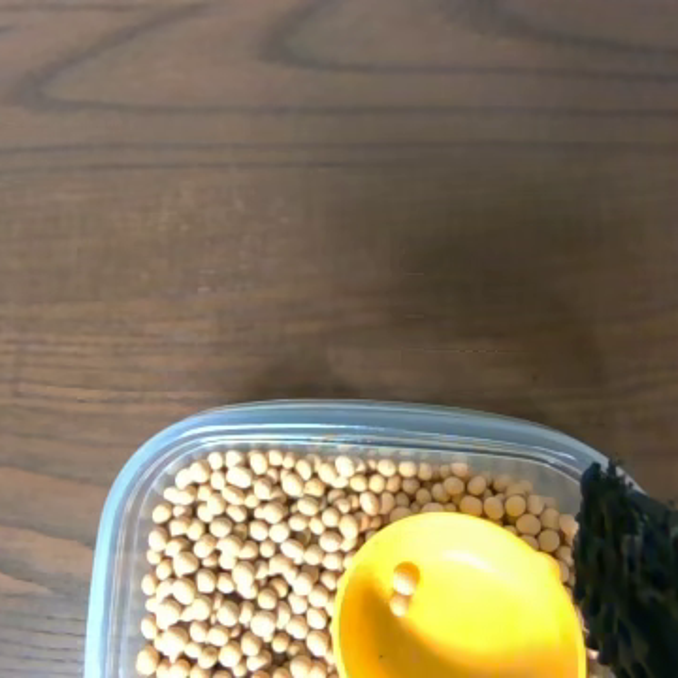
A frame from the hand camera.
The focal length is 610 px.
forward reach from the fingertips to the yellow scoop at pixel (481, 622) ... 5.4 centimeters
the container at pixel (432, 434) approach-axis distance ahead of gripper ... 7.8 centimeters
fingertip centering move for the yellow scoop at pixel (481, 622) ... right 6.6 centimeters; down 7.7 centimeters
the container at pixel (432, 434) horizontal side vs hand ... right
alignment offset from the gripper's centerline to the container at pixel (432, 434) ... right 5.2 centimeters; down 2.9 centimeters
